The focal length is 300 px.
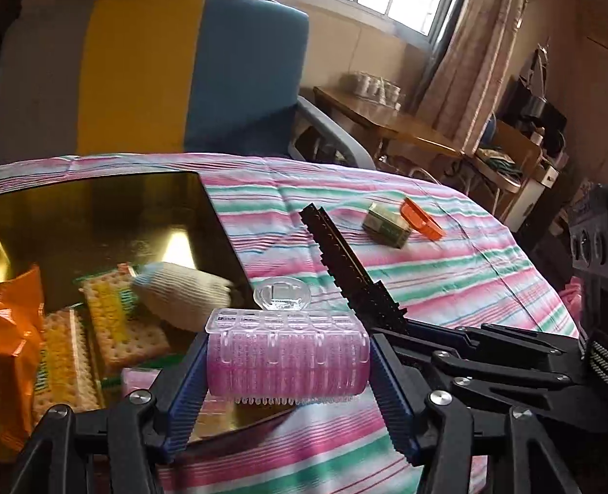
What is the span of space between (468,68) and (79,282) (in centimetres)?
176.1

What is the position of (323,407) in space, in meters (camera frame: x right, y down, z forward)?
(0.017, 0.124, 0.206)

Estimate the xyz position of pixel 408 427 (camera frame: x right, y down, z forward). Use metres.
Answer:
(0.029, 0.049, 0.068)

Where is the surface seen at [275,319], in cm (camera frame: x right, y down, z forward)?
(-1.2, 3.1, 12.4)

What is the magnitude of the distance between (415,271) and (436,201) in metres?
0.292

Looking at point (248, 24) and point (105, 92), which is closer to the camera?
point (105, 92)

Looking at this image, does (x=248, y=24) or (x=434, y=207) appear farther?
(x=248, y=24)

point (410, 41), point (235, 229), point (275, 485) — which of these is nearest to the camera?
point (275, 485)

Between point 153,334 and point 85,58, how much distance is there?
952 millimetres

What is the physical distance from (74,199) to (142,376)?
0.765 feet

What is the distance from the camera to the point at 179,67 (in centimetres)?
74.5

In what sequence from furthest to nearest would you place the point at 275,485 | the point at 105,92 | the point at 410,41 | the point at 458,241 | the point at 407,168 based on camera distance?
1. the point at 410,41
2. the point at 407,168
3. the point at 105,92
4. the point at 458,241
5. the point at 275,485

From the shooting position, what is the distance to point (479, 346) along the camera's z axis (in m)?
0.144

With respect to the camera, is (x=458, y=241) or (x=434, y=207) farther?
(x=434, y=207)

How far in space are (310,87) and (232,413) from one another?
1373mm

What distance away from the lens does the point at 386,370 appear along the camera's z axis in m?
0.093

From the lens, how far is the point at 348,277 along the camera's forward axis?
17.5 cm

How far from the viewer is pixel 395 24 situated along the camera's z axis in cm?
116.1

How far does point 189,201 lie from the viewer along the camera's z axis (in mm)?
331

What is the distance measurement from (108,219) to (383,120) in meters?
0.977

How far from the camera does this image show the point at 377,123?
0.909 metres

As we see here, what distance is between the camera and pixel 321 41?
43.94 inches

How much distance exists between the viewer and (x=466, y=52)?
1148 millimetres
